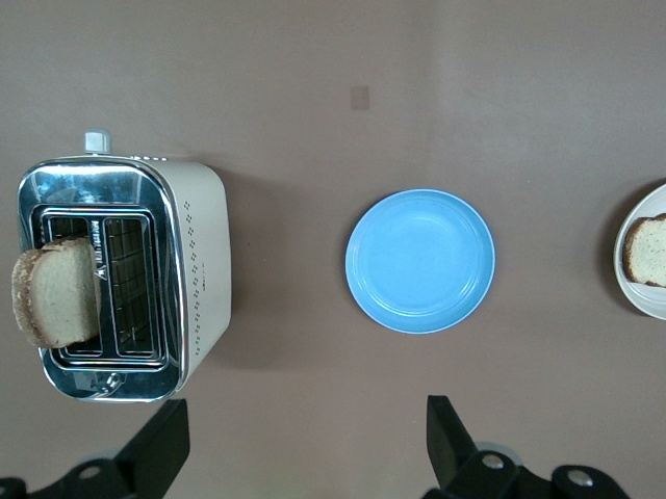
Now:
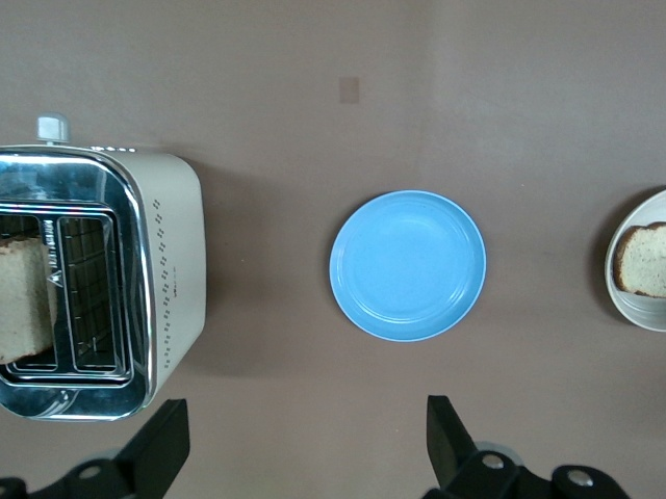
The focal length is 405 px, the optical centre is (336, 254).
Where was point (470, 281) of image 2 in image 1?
[480, 274]
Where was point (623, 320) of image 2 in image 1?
[635, 311]
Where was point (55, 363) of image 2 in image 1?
[100, 349]
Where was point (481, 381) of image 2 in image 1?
[495, 372]
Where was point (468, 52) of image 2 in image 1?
[471, 58]
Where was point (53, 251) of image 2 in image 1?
[99, 248]
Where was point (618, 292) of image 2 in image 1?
[628, 283]
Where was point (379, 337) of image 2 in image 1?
[394, 329]
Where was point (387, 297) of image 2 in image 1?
[401, 292]
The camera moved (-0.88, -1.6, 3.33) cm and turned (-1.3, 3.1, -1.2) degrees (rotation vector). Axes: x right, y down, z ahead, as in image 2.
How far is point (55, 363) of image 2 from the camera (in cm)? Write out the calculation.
Same point in image 1: (100, 349)
Lens distortion: small
Corrected for the turn = (100, 349) rotated by (1.3, -3.1, 1.2) degrees = (69, 337)
Disparity in y = 337 - 363 = -26 px
Pixels from centre = 337 - 254 = 83 px
Depth = (focal length × move down - pixels from centre × move ahead) / disparity = (405 × (-1.6) - 83 × 3.33) / (-26) = (-648 - 276.39) / (-26) = -924.39 / (-26) = 35.6 cm
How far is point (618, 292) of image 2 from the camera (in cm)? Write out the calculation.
Same point in image 1: (628, 283)
Lens distortion: small
Corrected for the turn = (628, 283) rotated by (1.3, -3.1, 1.2) degrees = (595, 279)
Disparity in x = 595 - 618 = -23 px
Pixels from centre = 595 - 336 = 259 px
Depth = (focal length × move right - pixels from centre × move ahead) / disparity = (405 × (-0.88) - 259 × 3.33) / (-23) = (-356.4 - 862.47) / (-23) = -1218.87 / (-23) = 53.0 cm
